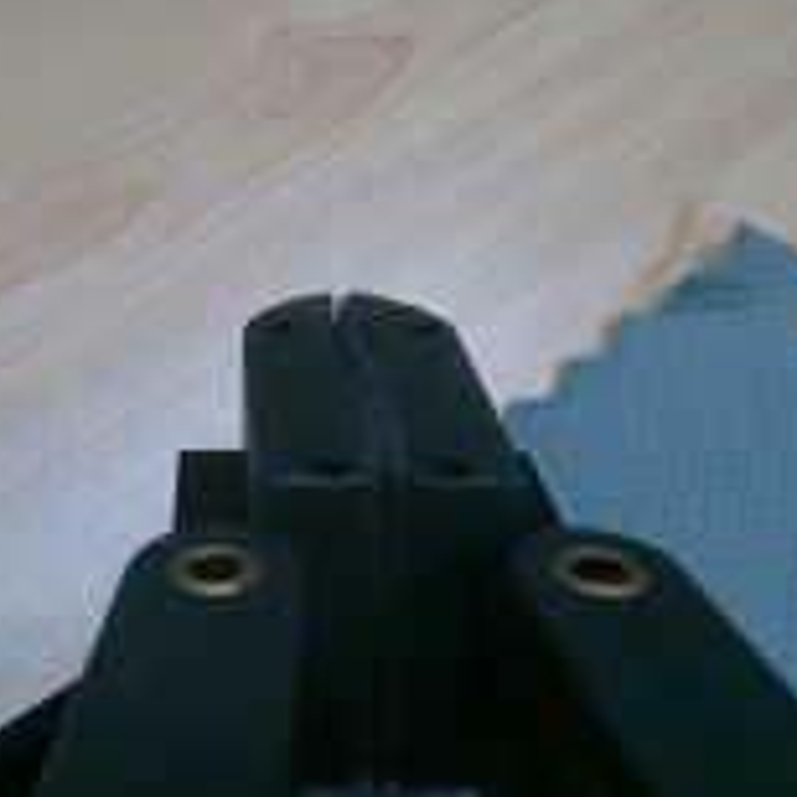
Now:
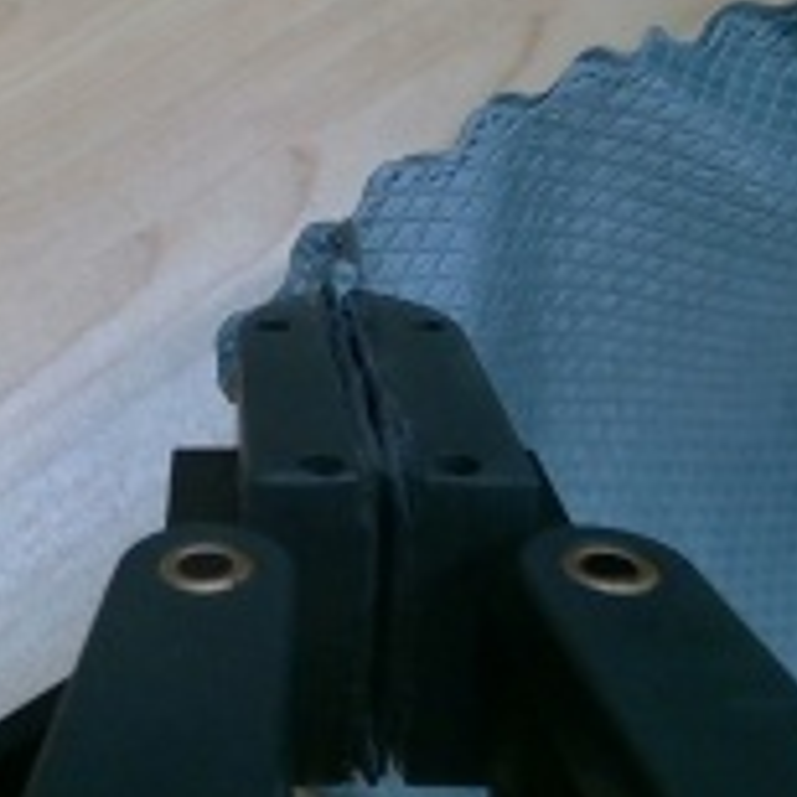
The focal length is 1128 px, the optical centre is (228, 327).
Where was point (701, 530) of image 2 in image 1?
out of view
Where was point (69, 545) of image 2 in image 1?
out of view
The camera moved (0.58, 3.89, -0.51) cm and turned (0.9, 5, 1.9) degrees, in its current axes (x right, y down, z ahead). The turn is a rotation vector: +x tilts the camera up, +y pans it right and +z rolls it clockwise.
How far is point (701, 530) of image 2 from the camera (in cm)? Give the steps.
In image 1: out of view, so can't triangulate
Depth ≈ 15.8 cm
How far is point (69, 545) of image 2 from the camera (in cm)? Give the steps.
In image 1: out of view, so can't triangulate
Depth ≈ 15.3 cm
